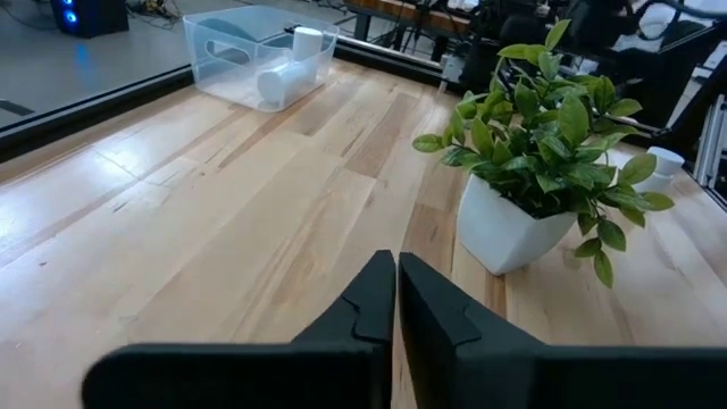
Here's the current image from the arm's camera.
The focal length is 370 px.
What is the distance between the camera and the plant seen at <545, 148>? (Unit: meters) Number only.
0.22

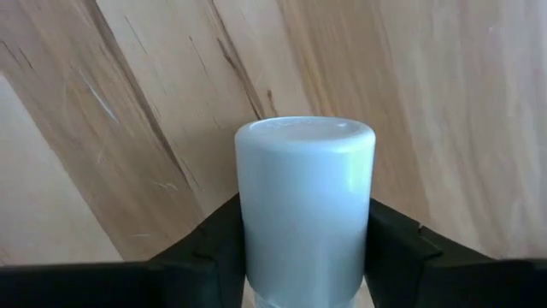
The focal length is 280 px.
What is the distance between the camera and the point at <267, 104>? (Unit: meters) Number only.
0.10

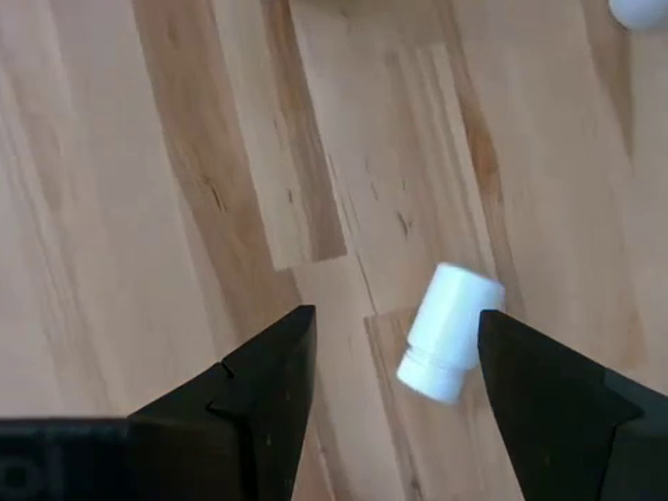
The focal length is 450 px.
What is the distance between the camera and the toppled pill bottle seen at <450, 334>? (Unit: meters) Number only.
0.24

